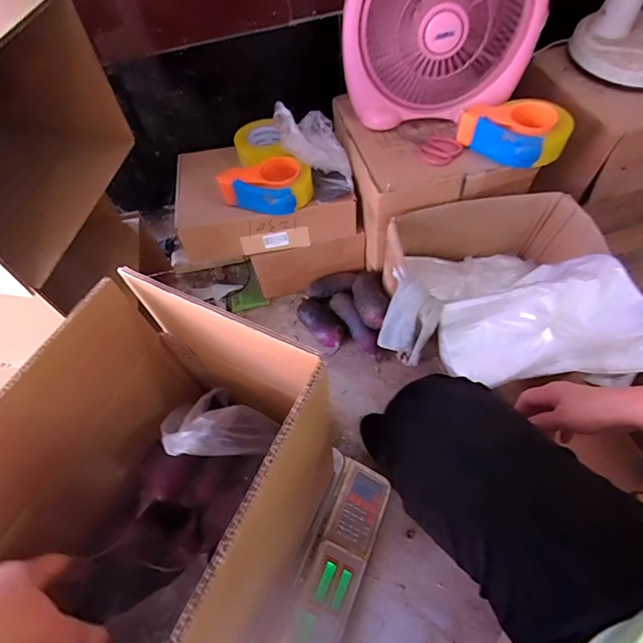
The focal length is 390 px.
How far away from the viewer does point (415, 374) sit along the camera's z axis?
0.805 meters

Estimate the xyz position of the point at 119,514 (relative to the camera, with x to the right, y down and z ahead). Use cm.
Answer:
(-22.1, 21.1, 42.3)

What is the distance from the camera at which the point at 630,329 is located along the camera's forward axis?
560mm

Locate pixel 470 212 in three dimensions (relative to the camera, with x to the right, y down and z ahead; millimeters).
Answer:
(278, -203, 722)

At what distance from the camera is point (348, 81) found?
738 millimetres

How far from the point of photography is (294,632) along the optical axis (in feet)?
1.834

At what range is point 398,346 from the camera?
672mm

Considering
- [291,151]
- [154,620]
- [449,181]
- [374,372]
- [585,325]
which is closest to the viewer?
[154,620]

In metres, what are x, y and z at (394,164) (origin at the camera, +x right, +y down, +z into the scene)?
(0.131, -0.283, 0.696)

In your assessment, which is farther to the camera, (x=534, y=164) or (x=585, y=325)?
(x=534, y=164)

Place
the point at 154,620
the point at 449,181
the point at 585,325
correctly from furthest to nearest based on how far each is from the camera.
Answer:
the point at 449,181 > the point at 585,325 > the point at 154,620

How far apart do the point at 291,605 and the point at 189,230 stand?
25.66 inches

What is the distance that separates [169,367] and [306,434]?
0.251m

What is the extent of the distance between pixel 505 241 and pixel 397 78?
1.246 ft

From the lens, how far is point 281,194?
696 millimetres

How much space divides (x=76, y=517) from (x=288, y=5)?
88.2cm

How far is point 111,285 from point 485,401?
353mm

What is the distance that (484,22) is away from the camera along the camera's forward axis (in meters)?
0.610

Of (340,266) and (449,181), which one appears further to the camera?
(340,266)

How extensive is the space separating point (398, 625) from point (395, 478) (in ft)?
1.264

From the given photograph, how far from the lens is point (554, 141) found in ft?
2.050

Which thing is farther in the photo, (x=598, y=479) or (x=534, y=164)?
(x=534, y=164)

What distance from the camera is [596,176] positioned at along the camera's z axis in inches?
31.39
